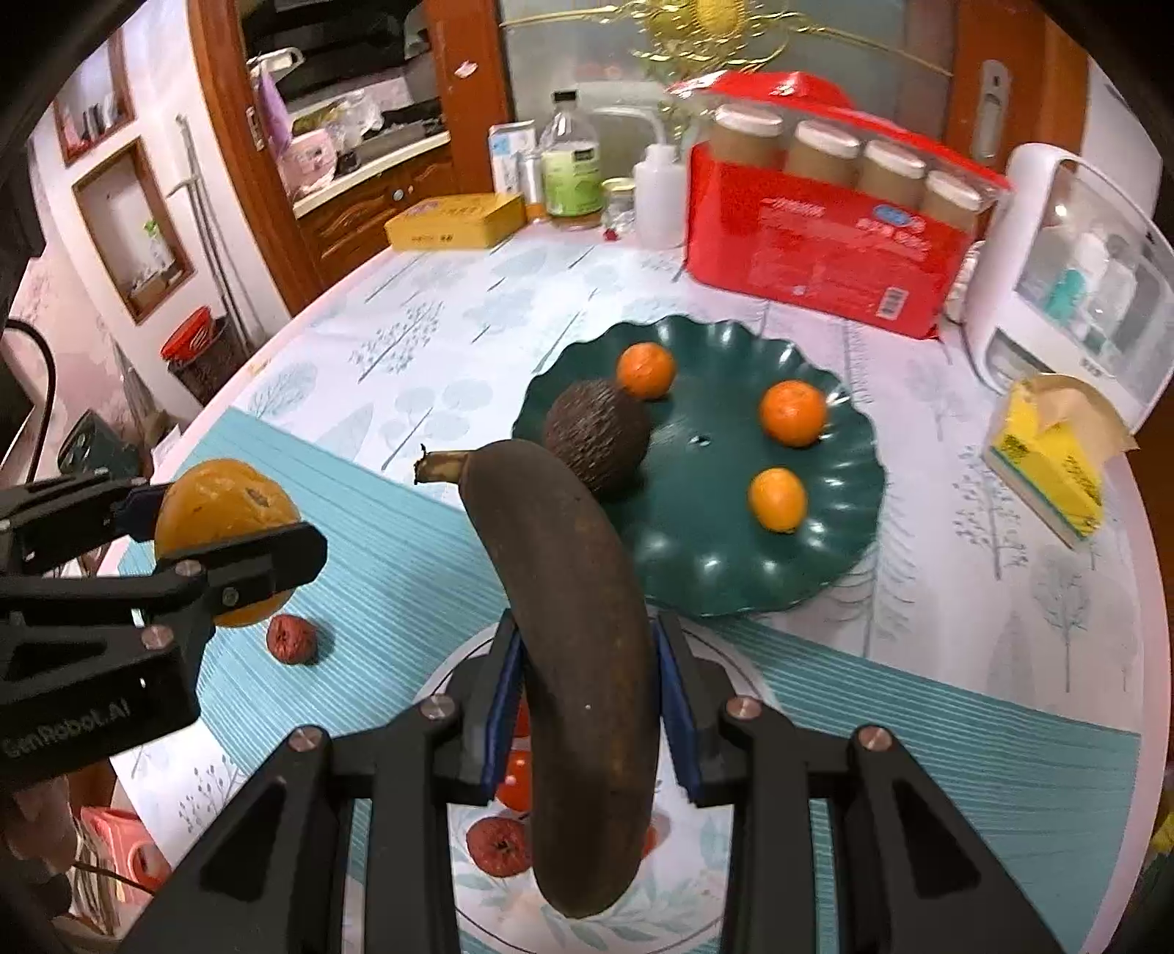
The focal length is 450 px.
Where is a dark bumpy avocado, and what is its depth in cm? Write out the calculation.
Pixel: (596, 428)
Edge pixels: (561, 394), (638, 468)
Size in the image = sqrt((638 - 561)^2 + (468 - 394)^2) = 107 px
Actual size ≈ 5.9 cm
Depth = focal length * actual size / size in the image = 450 * 5.9 / 107 = 24.8 cm
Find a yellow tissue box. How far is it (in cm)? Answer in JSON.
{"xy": [450, 220], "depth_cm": 47.5}
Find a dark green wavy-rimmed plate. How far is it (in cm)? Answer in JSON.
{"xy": [703, 555], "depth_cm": 24.3}
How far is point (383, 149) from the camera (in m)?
1.083
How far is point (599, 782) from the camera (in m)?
0.086
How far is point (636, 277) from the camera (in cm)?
42.8
